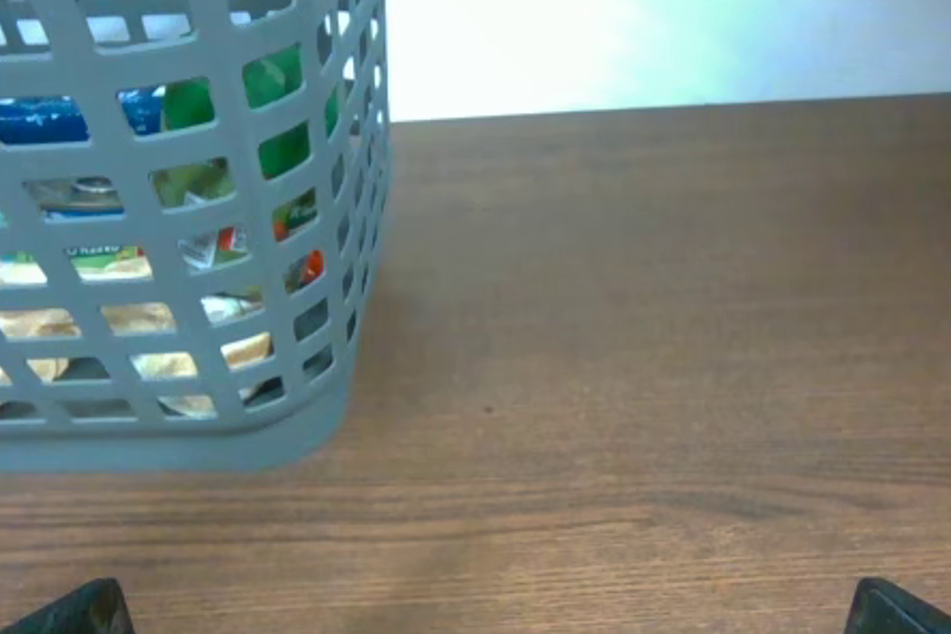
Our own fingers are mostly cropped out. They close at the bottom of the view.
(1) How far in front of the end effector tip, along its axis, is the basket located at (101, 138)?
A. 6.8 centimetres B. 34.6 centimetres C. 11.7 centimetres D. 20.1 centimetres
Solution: C. 11.7 centimetres
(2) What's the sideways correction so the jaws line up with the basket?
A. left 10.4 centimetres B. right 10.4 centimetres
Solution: A. left 10.4 centimetres
